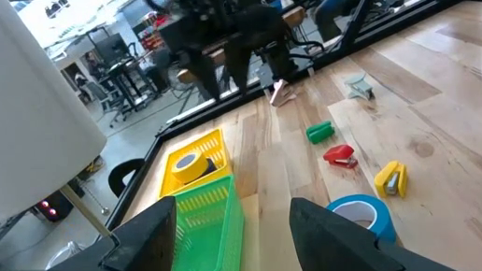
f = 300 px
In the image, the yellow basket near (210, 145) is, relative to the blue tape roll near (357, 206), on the left.
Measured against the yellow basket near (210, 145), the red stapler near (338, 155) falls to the right in the image.
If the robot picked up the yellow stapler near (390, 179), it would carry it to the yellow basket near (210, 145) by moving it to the left in the frame.
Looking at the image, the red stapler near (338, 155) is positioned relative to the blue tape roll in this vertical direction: up.
